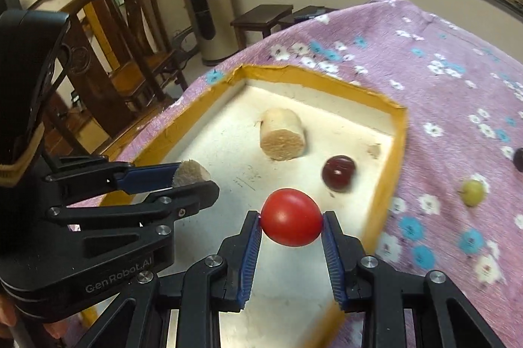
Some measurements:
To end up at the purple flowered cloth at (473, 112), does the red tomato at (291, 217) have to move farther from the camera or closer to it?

farther

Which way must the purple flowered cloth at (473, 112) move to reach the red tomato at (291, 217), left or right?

left

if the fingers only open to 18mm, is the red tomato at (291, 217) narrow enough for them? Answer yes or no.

no

